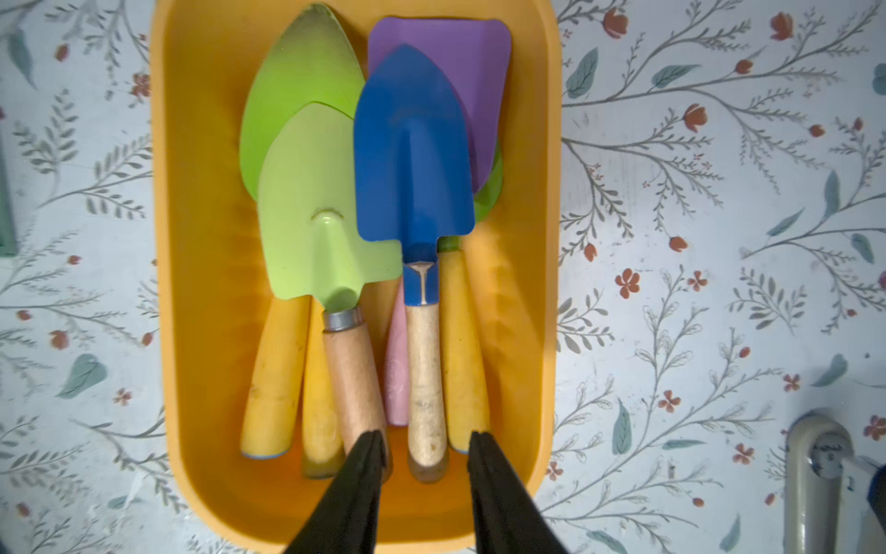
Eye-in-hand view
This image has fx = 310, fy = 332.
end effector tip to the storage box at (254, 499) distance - 112 mm
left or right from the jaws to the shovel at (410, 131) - Left
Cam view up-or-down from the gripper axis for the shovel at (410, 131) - Up
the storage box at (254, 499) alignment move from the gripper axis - Left by 84 mm; down by 69 mm
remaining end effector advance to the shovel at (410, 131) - 100 mm
